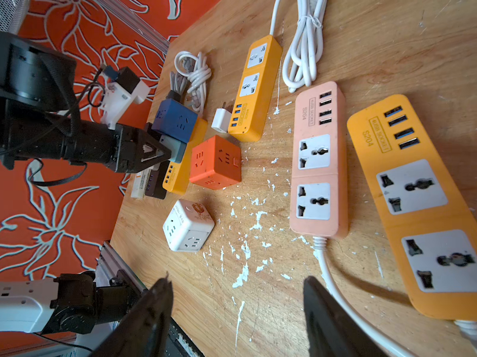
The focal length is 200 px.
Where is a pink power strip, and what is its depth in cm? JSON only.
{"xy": [316, 160], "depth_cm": 21.1}
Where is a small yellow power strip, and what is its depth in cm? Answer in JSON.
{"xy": [183, 168], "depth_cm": 40.8}
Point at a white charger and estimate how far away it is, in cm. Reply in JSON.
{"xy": [221, 120], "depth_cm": 36.2}
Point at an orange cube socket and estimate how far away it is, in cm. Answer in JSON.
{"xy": [216, 162], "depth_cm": 28.9}
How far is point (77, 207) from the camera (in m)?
0.640
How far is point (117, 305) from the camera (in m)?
0.421
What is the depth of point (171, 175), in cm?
41.5
